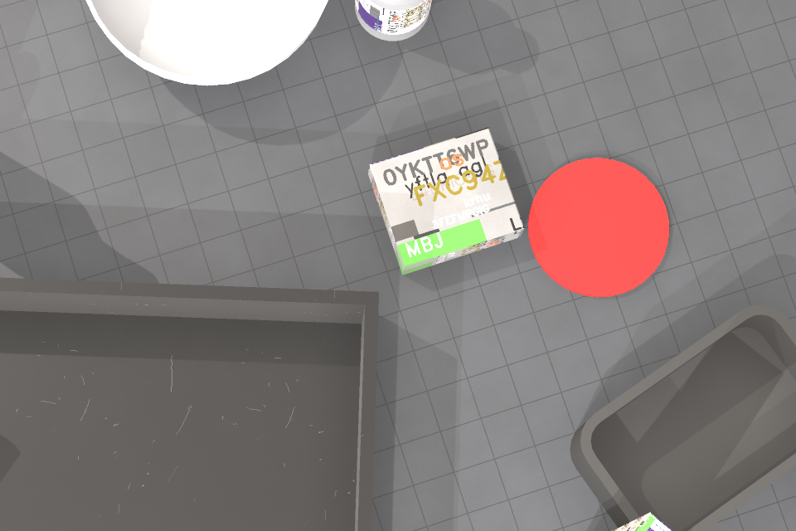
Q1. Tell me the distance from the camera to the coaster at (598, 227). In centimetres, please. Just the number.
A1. 142

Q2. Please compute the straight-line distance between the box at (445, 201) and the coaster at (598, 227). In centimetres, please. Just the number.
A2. 11

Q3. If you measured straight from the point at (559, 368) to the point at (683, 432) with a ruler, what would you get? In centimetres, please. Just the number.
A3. 9

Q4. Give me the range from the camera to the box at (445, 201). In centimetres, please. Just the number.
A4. 139

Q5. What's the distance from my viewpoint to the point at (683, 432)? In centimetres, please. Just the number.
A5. 140

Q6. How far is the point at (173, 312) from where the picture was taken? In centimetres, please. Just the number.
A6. 138

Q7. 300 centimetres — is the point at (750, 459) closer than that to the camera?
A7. Yes.

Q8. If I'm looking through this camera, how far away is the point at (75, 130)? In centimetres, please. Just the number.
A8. 142

